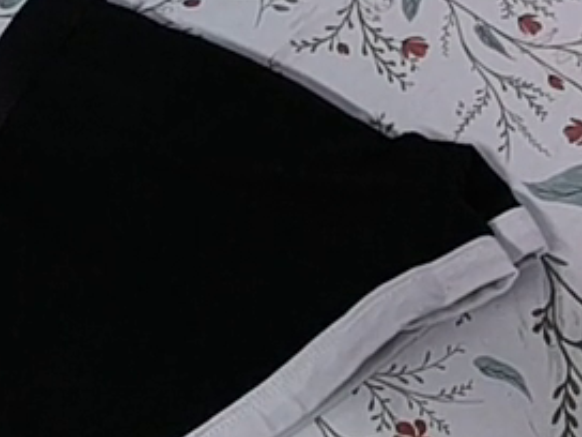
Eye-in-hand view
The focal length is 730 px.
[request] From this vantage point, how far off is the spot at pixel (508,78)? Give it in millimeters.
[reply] It's about 290 mm away.
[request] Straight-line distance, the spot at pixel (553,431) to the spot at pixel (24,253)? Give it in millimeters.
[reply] ~208 mm
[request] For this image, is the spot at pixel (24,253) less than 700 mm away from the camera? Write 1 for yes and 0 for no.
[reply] 1
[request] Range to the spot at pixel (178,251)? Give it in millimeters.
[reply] Roughly 269 mm from the viewpoint.
